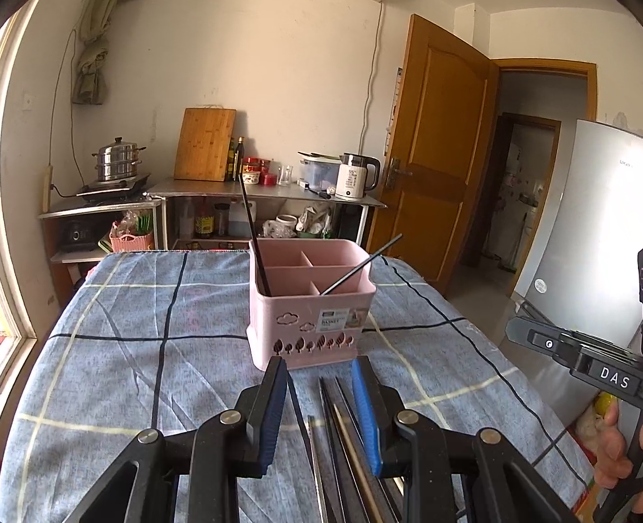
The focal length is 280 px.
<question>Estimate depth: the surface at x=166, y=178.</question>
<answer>1.44 metres</answer>
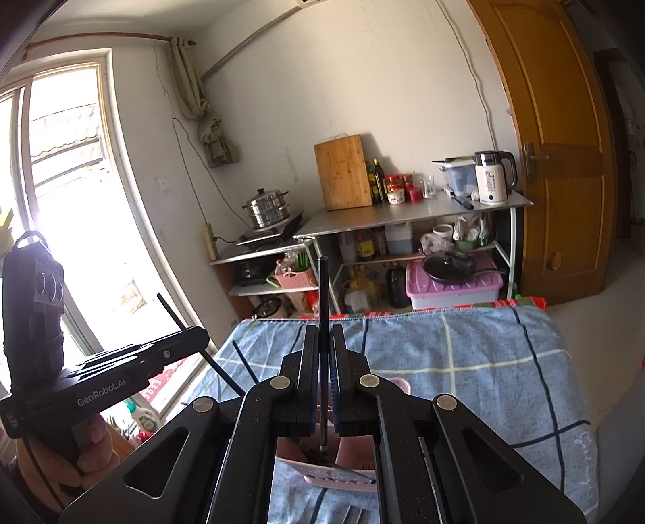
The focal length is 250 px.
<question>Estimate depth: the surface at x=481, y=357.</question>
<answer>0.34 metres</answer>
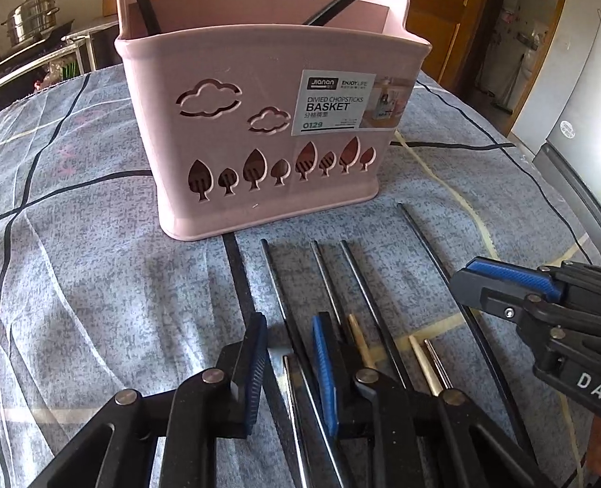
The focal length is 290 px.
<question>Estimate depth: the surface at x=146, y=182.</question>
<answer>0.17 metres</answer>
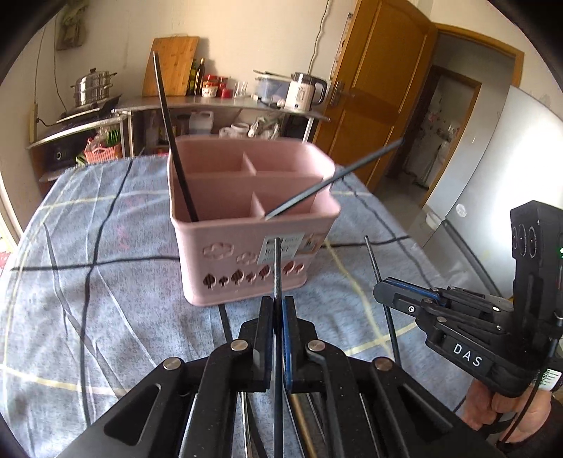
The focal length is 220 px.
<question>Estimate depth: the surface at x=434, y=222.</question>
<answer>2.03 metres</answer>
